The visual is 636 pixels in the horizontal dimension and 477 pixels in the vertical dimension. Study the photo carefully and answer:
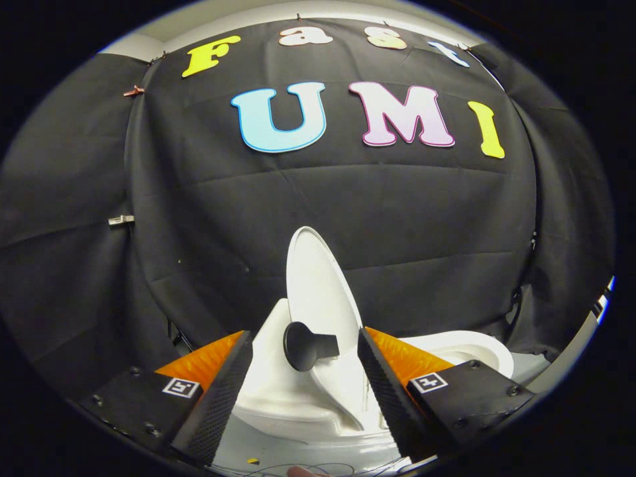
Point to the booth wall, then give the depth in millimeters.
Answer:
(419, 232), 718 millimeters

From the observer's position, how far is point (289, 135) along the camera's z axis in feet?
2.086

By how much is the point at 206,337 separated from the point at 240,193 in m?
0.776

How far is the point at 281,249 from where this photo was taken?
2.389 ft

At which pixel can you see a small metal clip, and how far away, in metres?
(122, 218), 0.565 metres

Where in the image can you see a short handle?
(307,346)

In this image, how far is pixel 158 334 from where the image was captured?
2.271 ft

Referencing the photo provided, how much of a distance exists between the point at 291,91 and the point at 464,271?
103.2cm

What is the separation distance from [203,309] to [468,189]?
48.40 inches

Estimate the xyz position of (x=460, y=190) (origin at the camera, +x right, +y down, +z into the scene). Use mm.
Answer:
(542, -213, 676)

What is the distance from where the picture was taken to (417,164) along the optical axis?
0.662 metres

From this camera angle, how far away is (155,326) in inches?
27.05

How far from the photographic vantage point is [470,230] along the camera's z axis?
0.710 meters

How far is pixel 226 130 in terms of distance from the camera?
614mm

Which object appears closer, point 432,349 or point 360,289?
point 432,349

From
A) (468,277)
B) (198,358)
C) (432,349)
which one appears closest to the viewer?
(198,358)

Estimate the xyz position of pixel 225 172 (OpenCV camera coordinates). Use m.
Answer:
(-0.305, -0.257, 0.651)

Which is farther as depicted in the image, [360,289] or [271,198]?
[360,289]

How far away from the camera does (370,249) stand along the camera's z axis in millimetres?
733

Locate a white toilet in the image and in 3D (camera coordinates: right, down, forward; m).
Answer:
(458, 348), at (0.426, 0.366, 0.464)

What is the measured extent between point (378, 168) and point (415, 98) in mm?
389
